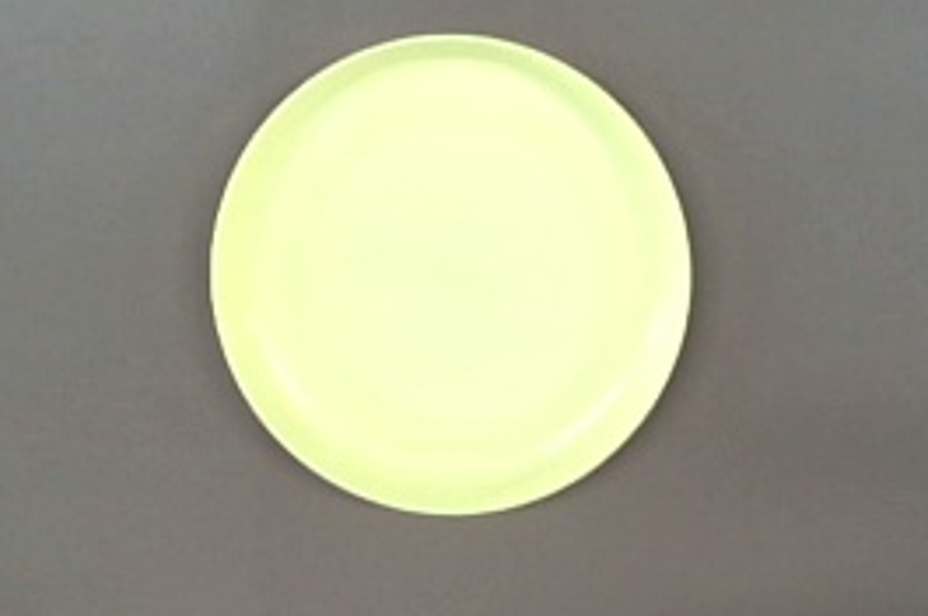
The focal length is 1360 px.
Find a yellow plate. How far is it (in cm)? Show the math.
Location: (449, 236)
Endpoints: (211, 274), (688, 274)
Size in pixels = 688 − 211 = 477 px
True size ≈ 18.5 cm
Depth = focal length × true size / size in pixels = 1360 × 18.5 / 477 = 52.7 cm
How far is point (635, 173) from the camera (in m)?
0.52
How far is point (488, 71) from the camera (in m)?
0.51
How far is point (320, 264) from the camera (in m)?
0.54
